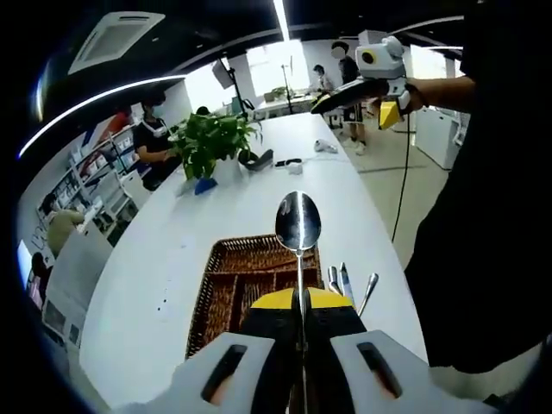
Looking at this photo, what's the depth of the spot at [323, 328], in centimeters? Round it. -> Roughly 7 centimeters.
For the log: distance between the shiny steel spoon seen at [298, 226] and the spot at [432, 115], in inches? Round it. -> Around 105 inches, point to point.
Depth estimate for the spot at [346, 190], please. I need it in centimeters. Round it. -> 58 centimeters, roughly.
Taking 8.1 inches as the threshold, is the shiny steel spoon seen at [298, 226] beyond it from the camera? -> no
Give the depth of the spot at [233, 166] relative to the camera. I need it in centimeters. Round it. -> About 74 centimeters from the camera.
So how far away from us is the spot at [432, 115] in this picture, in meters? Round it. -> The spot at [432, 115] sits about 1.61 meters away.
